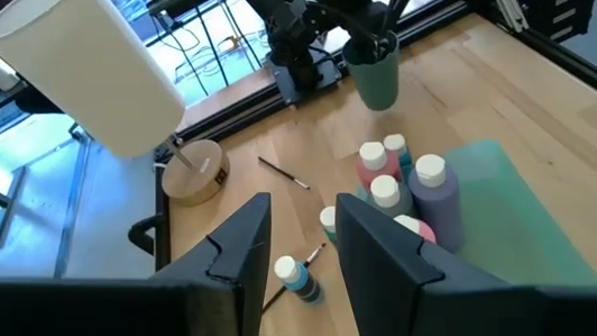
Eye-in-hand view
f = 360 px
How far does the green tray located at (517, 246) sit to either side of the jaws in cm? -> Close to 28.8 cm right.
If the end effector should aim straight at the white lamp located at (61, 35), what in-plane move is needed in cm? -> The move is 25.9 cm left and 3.2 cm up.
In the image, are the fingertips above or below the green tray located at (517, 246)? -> In the image, the fingertips are above the green tray located at (517, 246).
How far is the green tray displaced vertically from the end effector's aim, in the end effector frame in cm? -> That's 20.6 cm down, gripper frame.
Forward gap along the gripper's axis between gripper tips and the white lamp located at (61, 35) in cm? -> The white lamp located at (61, 35): 35.2 cm.
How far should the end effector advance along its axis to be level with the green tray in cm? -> The green tray: 26.9 cm.
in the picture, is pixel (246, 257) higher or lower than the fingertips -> In the picture, pixel (246, 257) appears lower than the fingertips.
